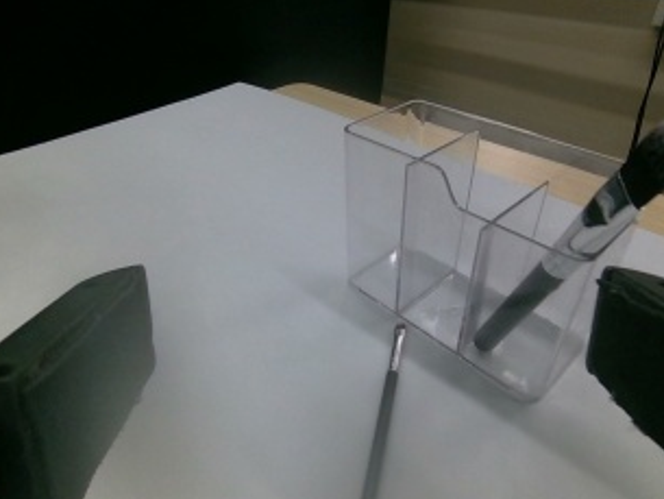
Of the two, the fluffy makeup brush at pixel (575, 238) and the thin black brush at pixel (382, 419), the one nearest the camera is the fluffy makeup brush.
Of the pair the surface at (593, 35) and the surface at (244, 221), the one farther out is the surface at (593, 35).
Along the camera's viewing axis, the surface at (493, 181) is 25.3 cm out.
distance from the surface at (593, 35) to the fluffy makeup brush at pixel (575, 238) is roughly 132.5 cm
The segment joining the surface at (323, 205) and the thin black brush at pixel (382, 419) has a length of 19.1 cm.
